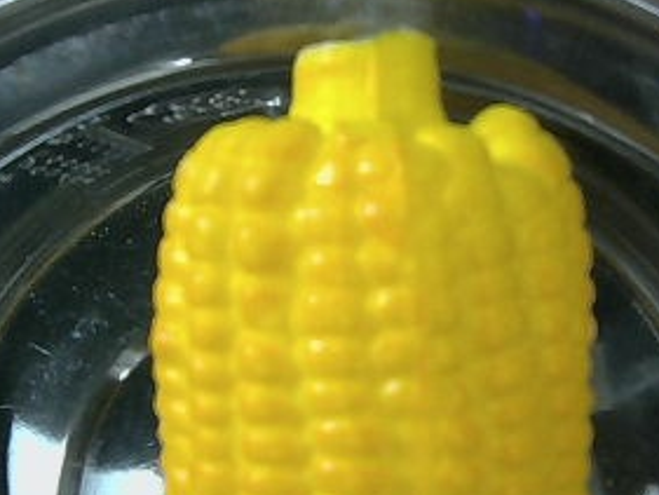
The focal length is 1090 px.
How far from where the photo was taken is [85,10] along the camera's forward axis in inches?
6.87

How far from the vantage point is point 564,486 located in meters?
0.130

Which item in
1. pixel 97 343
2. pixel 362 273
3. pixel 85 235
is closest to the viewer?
pixel 362 273

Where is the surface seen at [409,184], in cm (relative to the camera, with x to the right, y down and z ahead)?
(0.9, -0.7, 12.1)

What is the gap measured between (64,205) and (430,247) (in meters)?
0.120

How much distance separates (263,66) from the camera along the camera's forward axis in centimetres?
18.3

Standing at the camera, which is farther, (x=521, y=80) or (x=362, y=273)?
(x=521, y=80)

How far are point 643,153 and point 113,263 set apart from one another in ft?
0.387

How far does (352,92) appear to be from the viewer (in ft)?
0.432

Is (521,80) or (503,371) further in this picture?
(521,80)

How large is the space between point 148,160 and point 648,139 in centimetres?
9.4

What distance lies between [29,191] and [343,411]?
11.0 cm

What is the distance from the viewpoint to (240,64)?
18.3 cm

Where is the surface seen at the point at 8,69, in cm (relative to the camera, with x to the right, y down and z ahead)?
(-5.3, -2.9, 17.8)

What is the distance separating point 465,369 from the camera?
122mm

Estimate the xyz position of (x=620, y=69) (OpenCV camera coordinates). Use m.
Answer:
(0.045, -0.028, 0.174)

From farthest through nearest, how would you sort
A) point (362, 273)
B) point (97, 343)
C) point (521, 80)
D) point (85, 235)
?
point (97, 343) → point (85, 235) → point (521, 80) → point (362, 273)

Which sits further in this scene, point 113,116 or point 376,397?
point 113,116

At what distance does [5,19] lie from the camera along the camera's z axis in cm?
17.3

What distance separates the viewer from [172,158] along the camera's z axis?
0.713 feet

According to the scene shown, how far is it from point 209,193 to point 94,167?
9.3cm

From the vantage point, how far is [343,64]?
0.440 feet

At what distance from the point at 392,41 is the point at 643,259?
104 millimetres
